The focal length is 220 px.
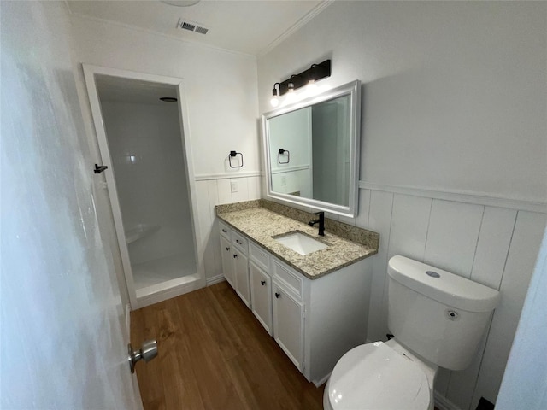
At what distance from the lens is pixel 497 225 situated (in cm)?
94

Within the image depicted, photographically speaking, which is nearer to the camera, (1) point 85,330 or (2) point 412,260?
(1) point 85,330

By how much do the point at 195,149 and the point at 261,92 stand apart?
0.89 meters

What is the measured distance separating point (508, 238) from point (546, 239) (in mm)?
882

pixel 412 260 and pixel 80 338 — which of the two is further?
pixel 412 260

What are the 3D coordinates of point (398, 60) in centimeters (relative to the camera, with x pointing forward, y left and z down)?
(116, -65, -75)

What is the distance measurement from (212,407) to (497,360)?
4.78 ft

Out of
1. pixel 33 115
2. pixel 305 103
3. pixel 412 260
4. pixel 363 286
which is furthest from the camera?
pixel 305 103

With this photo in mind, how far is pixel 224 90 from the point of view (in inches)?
85.4

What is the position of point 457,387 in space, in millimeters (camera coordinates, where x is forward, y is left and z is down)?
(1163, -956, 947)

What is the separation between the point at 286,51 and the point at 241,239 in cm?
162

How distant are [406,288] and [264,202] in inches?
64.2

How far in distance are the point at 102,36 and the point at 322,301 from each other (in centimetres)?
237

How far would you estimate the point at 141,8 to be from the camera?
151cm

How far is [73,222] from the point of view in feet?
1.24

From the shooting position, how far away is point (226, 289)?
7.80ft

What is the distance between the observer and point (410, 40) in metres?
1.11

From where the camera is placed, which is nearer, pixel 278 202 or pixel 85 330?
pixel 85 330

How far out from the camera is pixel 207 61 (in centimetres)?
205

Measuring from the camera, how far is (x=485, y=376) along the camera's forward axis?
105 centimetres

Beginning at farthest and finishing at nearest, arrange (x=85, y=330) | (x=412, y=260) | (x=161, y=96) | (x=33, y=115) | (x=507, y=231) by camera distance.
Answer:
(x=161, y=96)
(x=412, y=260)
(x=507, y=231)
(x=85, y=330)
(x=33, y=115)

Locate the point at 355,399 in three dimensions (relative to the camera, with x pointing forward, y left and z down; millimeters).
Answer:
(894, -329, 776)

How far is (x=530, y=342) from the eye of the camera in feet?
1.00
